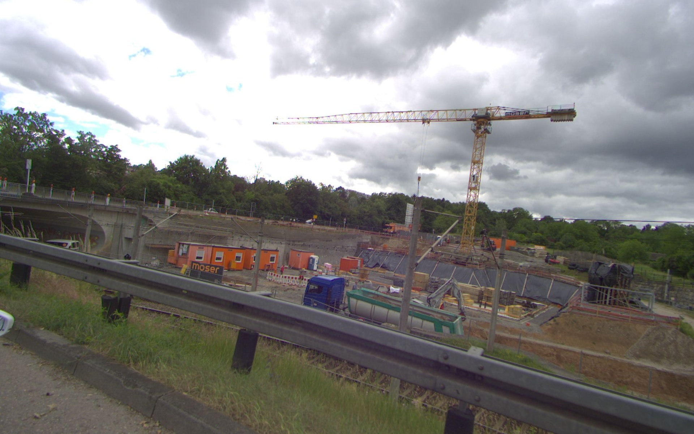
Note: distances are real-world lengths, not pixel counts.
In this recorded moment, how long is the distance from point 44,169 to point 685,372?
74527mm

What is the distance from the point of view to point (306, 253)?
2264 inches

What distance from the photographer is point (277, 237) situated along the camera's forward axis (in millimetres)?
62404

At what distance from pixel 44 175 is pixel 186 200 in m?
21.1

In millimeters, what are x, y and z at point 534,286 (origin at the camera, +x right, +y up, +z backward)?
(30334, -9411, -58373)

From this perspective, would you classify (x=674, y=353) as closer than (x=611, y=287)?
Yes

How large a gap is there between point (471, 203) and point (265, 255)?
41245 mm

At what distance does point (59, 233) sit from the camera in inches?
1622

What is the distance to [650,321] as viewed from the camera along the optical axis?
34.2 m

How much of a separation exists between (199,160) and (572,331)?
229ft

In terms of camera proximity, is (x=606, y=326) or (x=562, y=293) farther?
(x=562, y=293)

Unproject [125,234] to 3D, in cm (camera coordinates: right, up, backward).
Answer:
(-2650, -88, -4228)

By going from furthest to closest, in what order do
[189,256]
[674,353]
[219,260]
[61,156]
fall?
[61,156] > [219,260] > [189,256] > [674,353]

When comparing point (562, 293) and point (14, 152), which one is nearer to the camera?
point (14, 152)

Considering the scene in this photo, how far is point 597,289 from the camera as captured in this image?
4107cm

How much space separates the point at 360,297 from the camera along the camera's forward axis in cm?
2518

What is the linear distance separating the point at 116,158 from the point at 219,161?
21775 millimetres

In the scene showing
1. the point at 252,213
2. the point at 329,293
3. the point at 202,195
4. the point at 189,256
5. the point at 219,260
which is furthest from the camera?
the point at 252,213

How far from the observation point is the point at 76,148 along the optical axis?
171 ft

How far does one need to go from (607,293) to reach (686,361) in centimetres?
1238

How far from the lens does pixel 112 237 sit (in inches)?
1672

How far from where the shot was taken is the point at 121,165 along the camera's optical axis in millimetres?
61539

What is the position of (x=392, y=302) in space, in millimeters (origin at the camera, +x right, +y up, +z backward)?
(3295, -5473, -26598)
